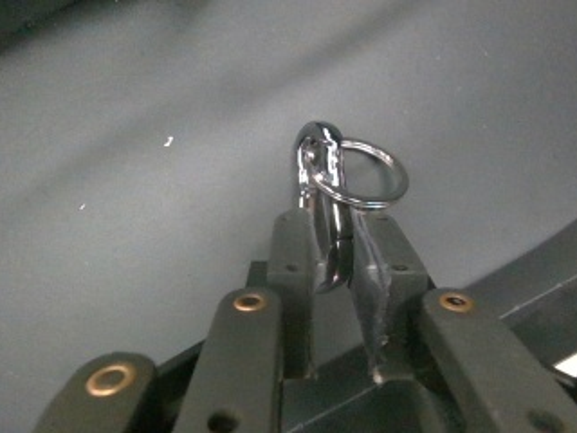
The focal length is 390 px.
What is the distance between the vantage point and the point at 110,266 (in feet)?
0.41

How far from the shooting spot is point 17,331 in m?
0.12

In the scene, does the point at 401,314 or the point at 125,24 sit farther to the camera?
the point at 125,24

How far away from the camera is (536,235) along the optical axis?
129 millimetres

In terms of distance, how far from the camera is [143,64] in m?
0.12

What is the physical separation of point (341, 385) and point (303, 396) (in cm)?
1.2

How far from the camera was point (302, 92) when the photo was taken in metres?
0.12

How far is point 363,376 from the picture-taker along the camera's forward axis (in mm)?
121

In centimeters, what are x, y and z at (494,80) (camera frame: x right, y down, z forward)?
(6.8, -4.5, 12.7)

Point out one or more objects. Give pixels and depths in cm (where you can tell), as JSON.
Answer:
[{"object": "silver snap clip", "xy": [323, 211], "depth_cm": 10.3}, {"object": "key ring", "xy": [368, 177]}, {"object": "dark oval tray", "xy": [136, 136], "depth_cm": 12.4}]

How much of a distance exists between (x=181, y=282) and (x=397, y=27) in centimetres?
10.8

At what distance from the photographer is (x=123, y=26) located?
122 millimetres

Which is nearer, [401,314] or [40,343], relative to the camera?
[401,314]

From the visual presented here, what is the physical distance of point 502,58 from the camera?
127mm

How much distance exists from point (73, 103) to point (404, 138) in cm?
10.5

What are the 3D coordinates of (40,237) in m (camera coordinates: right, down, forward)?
(-0.078, 0.007, 0.124)

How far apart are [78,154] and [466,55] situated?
0.13 m
